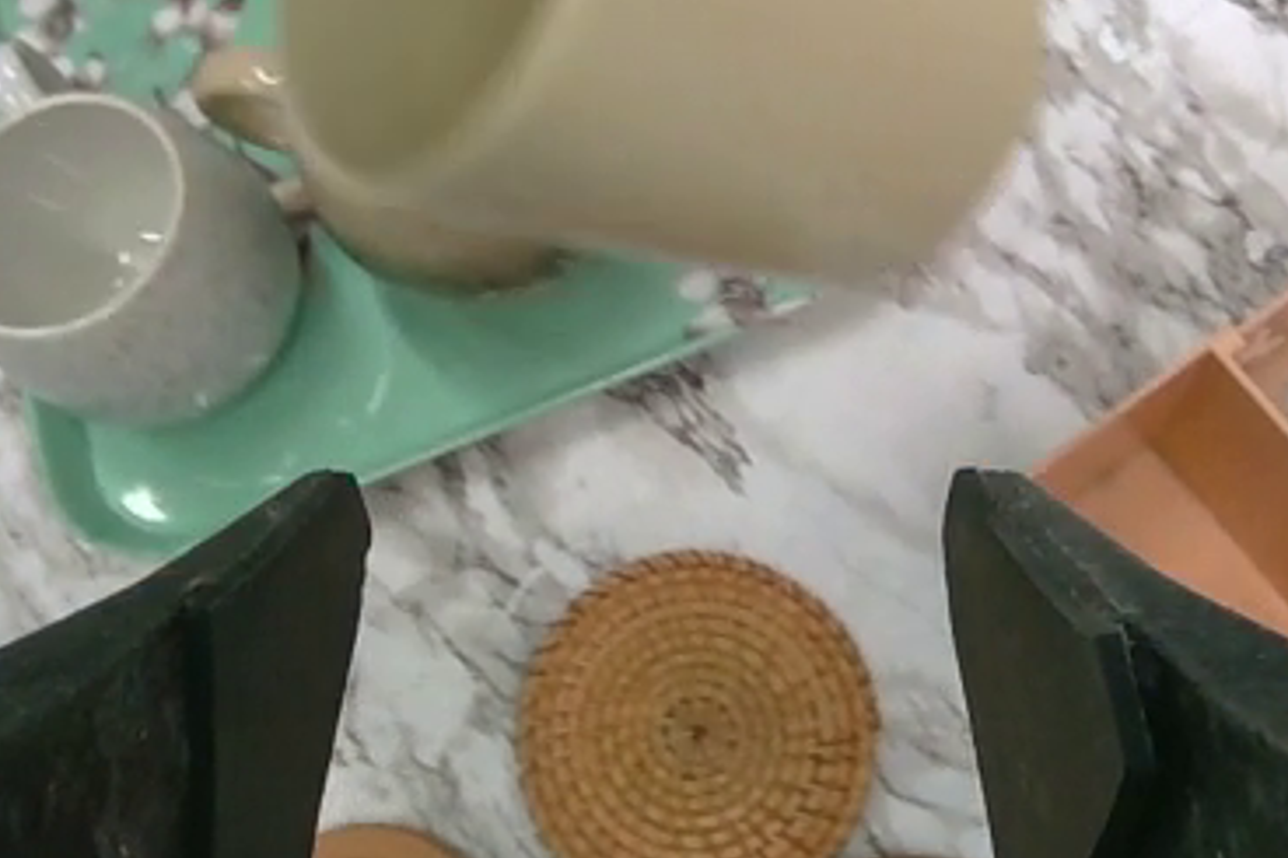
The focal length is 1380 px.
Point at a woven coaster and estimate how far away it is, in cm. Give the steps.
Position in the image: (698, 702)
Endpoints: (523, 738), (873, 738)
Apparent size = 873 - 523 = 350 px
Actual size: about 10.4 cm
Depth = focal length * actual size / apparent size = 1380 * 10.4 / 350 = 41.0 cm
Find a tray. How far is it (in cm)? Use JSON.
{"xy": [397, 372], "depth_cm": 45.9}
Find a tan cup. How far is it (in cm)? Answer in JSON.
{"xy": [729, 36], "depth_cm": 18.2}
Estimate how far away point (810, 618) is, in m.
0.415
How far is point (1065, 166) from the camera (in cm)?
46.3
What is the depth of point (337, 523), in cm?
13.8
